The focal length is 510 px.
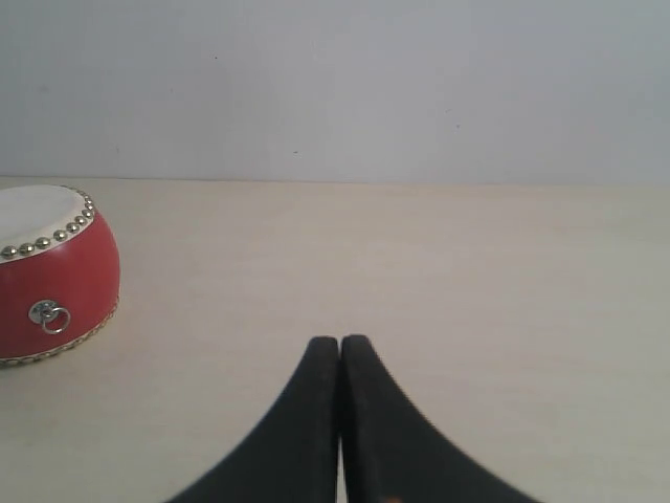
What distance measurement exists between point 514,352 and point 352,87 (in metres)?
0.371

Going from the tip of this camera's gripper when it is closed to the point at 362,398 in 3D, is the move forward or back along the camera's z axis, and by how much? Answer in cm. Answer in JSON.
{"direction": "back", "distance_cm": 3.2}

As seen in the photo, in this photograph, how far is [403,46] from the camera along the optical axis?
0.601 metres

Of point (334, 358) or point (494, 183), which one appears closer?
point (334, 358)

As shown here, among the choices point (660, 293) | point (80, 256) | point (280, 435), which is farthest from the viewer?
point (660, 293)

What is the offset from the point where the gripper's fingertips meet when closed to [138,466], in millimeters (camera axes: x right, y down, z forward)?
(-123, 113, 204)

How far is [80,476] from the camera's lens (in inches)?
12.56

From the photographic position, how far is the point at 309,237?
1.878ft

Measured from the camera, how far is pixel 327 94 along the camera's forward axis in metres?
0.638

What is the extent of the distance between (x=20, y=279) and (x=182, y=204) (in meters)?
0.297

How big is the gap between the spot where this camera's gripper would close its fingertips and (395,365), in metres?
0.289

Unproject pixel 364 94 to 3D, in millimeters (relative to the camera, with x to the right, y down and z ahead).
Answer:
(38, -168, 636)

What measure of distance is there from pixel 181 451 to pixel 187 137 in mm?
448

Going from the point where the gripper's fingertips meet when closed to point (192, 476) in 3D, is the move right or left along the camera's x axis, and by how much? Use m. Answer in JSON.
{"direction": "left", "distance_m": 0.088}

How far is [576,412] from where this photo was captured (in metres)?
0.357

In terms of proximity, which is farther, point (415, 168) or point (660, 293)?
point (415, 168)

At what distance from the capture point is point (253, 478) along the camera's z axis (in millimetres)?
66

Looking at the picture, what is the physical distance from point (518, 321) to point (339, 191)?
0.308m

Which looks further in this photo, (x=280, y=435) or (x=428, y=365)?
(x=428, y=365)

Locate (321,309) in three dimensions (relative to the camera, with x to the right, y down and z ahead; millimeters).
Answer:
(-10, 70, 458)

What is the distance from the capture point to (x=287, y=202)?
64.9 cm

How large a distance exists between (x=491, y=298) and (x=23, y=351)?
384 millimetres

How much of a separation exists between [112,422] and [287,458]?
334mm

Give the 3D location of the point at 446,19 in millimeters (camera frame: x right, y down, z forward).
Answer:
(126, -237, 582)

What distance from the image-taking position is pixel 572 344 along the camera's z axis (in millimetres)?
417

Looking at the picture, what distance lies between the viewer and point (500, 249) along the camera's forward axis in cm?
54.4

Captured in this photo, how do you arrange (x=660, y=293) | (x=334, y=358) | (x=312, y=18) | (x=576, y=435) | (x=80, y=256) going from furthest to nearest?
(x=312, y=18) → (x=660, y=293) → (x=80, y=256) → (x=576, y=435) → (x=334, y=358)
